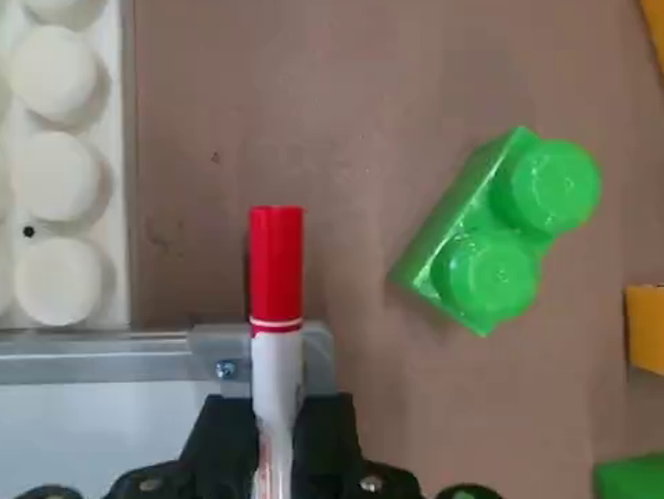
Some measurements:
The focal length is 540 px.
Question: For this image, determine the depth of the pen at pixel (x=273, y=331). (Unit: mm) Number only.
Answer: 129

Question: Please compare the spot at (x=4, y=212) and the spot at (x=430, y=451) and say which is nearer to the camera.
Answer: spot at (x=4, y=212)

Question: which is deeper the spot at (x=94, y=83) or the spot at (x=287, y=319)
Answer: spot at (x=94, y=83)

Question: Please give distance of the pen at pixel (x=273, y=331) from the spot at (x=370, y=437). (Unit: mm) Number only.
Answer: 96

